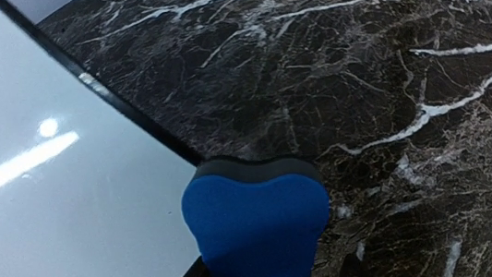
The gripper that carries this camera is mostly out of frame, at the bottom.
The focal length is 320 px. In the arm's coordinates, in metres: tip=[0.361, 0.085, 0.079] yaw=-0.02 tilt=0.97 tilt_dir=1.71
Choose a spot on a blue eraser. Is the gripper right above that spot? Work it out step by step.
Blue eraser: at (257, 233)
Spot straight below the gripper: (277, 269)
Gap right in the image ≈ 0.001 m
Gap up in the image ≈ 0.009 m
Image right, in the arm's axes = (cos(yaw), sin(yaw)) = (cos(-0.02), sin(-0.02)) = (1.000, -0.020)
Image up, in the arm's axes = (-sin(yaw), cos(yaw)) = (0.020, 1.000)
Move = gap right · image right + gap up · image up = 0.001 · (1.000, -0.020) + 0.009 · (0.020, 1.000) = (0.001, 0.009) m
Target = tip + move = (0.361, 0.085) + (0.001, 0.009) = (0.362, 0.094) m
Distance to move = √(0.001² + 0.009²) = 0.009 m
Lined up (within 0.02 m)? 0.009 < 0.02, so yes
